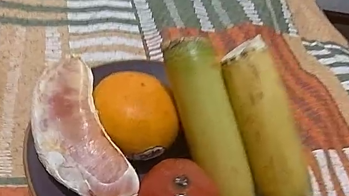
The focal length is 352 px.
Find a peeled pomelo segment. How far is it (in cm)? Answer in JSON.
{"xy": [73, 133], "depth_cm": 20.9}
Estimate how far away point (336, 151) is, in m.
0.28
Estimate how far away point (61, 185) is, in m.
0.21
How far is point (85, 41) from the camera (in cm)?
34.1
